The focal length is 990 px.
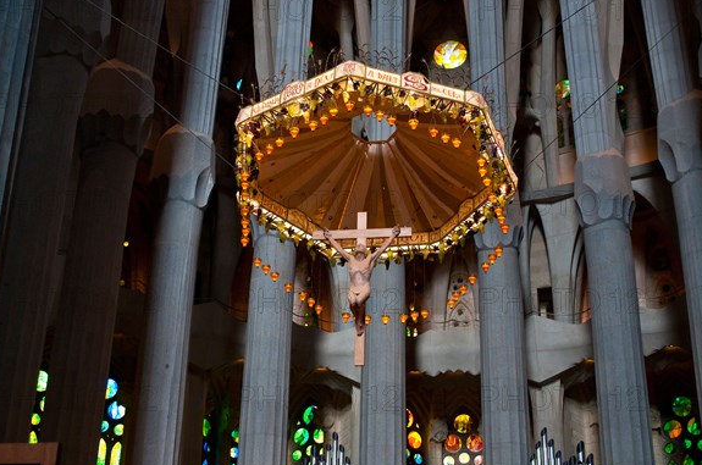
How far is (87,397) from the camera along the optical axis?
12.9 metres

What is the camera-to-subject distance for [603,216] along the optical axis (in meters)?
16.8

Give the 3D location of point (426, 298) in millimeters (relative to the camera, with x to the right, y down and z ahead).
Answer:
(1701, 1481, 22319)

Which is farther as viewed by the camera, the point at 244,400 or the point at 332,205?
the point at 244,400

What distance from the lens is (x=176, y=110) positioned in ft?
58.0

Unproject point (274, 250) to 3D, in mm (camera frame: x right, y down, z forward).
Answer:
(-1301, 310, 16816)

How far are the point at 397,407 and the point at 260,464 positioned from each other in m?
2.40

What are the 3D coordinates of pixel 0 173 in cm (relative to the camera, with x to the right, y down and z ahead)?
(-310, -52, 882)

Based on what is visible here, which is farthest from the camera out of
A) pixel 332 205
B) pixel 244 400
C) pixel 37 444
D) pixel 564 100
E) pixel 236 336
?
pixel 564 100

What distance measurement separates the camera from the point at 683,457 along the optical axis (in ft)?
65.0

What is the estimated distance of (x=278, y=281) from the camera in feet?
54.4

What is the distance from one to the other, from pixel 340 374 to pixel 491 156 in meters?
9.20

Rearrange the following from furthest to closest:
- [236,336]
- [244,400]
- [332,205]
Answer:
[236,336] → [244,400] → [332,205]

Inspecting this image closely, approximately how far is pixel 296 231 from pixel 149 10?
226 inches

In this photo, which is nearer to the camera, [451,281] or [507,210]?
[507,210]

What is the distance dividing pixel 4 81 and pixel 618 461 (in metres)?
10.4

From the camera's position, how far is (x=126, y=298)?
1815 cm

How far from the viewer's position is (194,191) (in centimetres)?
1631

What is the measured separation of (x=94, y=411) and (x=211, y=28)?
7511 millimetres

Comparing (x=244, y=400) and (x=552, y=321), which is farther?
(x=552, y=321)

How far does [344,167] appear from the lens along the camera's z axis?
39.5 ft

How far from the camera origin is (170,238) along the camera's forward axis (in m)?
15.9

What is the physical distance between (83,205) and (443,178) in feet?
17.7
